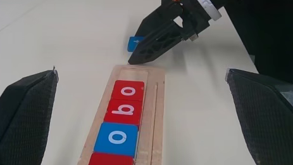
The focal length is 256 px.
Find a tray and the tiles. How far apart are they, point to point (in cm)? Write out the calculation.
Tray: at (149, 153), depth ≈ 17.3 cm
Tiles: at (117, 138), depth ≈ 18.0 cm
Difference across the image ≈ 2.3 cm
Depth difference = 18.0 - 17.3 = 0.7 cm
Distance = √(difference across the image² + depth difference²) = √(2.3² + 0.7²) = 2.4 cm
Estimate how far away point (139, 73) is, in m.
0.264
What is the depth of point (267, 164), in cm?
7.7
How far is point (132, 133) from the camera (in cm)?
18.4
